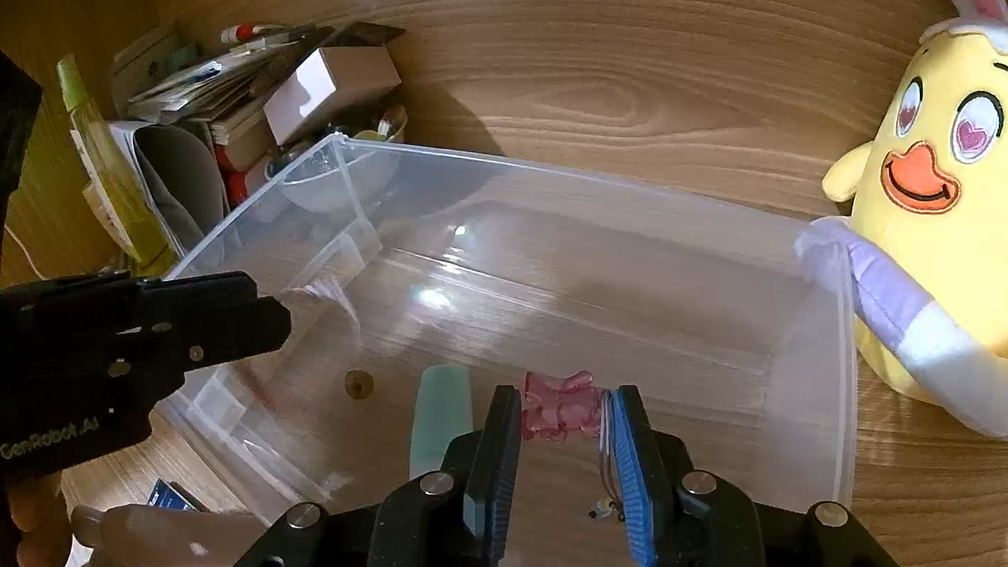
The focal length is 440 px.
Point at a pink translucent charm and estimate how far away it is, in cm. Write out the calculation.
Position in the image: (559, 405)
Edges: (560, 380), (562, 441)
Span in pixels = sqrt((562 - 560)^2 + (441 - 380)^2) = 61 px
Physical span ≈ 1.9 cm
Distance = focal length * physical span / span in pixels = 440 * 1.9 / 61 = 13.7 cm
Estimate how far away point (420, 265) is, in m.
0.246
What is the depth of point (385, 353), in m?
0.205
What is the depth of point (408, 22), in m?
0.247
